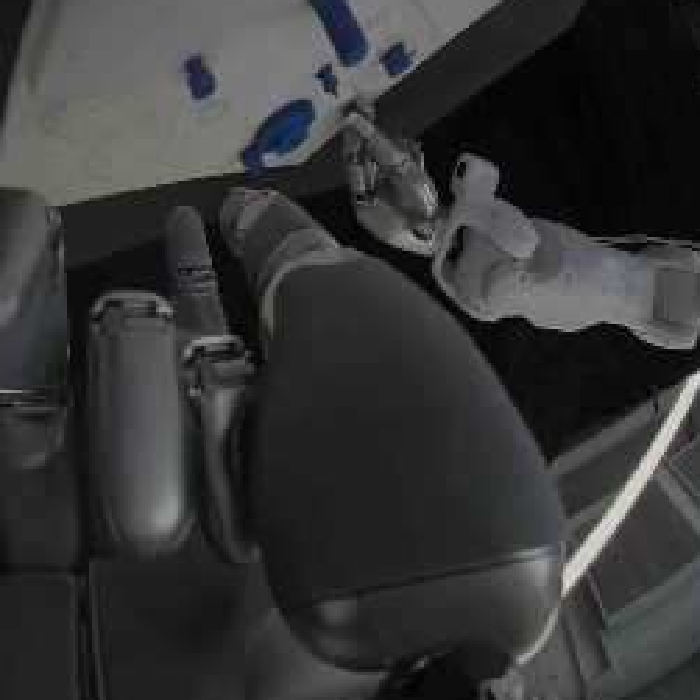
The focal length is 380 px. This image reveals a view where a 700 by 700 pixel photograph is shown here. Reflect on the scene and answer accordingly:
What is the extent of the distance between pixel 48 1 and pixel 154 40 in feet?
0.156

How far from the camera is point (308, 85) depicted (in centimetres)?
27.5

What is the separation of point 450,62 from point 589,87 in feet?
4.328

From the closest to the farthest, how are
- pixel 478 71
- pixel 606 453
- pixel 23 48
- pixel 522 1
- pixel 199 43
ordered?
pixel 23 48 → pixel 199 43 → pixel 522 1 → pixel 478 71 → pixel 606 453

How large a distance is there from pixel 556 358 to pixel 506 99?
0.804 meters

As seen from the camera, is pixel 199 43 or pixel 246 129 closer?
pixel 199 43

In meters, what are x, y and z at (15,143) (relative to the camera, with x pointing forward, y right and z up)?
(0.120, -0.160, 0.078)

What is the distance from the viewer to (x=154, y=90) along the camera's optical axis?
14.5 centimetres

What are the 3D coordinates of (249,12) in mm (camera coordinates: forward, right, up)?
(139, -42, 125)

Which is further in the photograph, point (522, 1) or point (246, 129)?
point (522, 1)

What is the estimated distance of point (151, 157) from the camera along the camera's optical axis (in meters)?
0.225

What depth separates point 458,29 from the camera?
323 millimetres

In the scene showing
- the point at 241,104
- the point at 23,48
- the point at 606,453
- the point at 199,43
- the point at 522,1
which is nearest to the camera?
the point at 23,48

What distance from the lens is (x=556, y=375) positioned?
54.35 inches

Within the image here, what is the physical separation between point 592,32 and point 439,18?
155.2cm

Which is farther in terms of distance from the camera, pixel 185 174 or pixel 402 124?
pixel 402 124

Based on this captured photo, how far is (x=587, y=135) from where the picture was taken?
1.308 metres

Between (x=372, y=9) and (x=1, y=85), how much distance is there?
0.763 ft

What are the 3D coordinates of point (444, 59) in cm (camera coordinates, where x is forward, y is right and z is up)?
(41.4, 13.2, 28.9)

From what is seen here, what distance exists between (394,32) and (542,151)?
4.388 feet

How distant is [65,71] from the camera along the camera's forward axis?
0.318 ft

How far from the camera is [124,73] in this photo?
0.121 meters

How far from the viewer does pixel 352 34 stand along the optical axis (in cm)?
15.2
